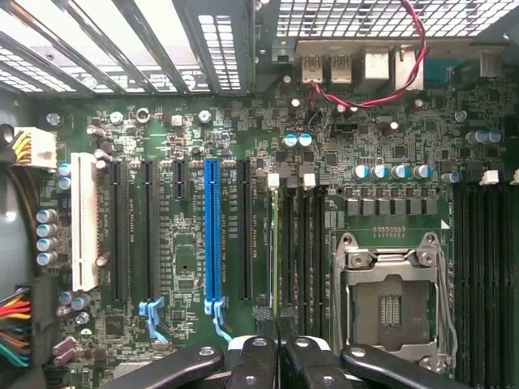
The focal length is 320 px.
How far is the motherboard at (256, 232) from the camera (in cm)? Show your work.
Physical span ≈ 30.7 cm
Edge pixels: (41, 233), (511, 231)
Apparent span = √((511 - 41)² + (233 - 231)²) = 470 px
Depth = focal length · physical span / apparent span = 320 · 30.7 / 470 = 20.9 cm
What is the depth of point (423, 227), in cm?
21.2
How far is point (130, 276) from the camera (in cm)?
20.9
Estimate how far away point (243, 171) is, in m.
0.202
